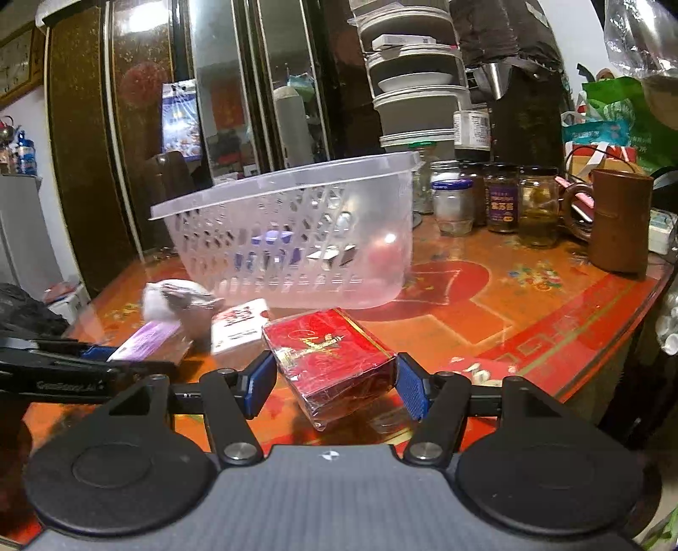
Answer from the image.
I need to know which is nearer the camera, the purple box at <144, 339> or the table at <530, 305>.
purple box
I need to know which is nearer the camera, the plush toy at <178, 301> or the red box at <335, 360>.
red box
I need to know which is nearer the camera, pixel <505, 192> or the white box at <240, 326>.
white box at <240, 326>
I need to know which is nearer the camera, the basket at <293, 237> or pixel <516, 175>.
basket at <293, 237>
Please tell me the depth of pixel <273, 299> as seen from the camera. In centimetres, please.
31.0
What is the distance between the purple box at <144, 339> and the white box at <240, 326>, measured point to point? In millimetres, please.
77
